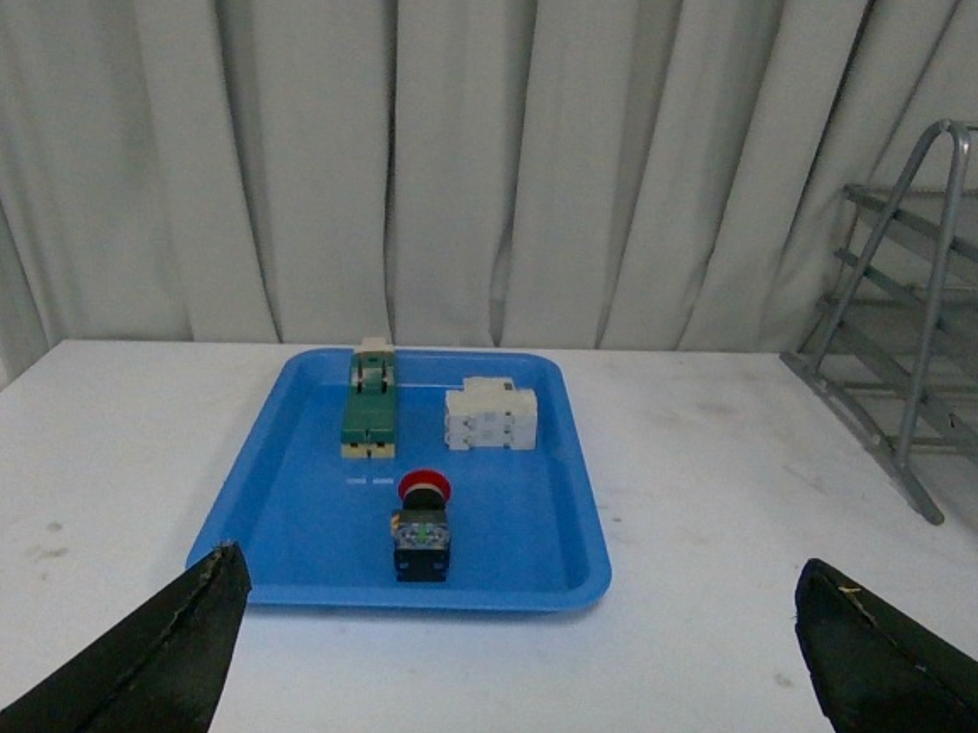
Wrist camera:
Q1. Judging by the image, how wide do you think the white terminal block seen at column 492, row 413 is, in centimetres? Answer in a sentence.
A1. Width-wise, the white terminal block seen at column 492, row 413 comes in at 7.5 cm.

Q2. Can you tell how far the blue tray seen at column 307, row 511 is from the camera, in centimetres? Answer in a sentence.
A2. The blue tray seen at column 307, row 511 sits 51.5 cm from the camera.

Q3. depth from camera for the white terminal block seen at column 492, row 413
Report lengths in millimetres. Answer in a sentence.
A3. The white terminal block seen at column 492, row 413 lies at roughly 568 mm from the camera.

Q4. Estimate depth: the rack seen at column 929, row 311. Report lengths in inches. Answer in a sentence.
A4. The z-distance from the camera to the rack seen at column 929, row 311 is 20.3 in.

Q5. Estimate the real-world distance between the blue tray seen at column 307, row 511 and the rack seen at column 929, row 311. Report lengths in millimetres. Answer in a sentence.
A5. In the real scene, the blue tray seen at column 307, row 511 and the rack seen at column 929, row 311 are separated by 502 mm, point to point.

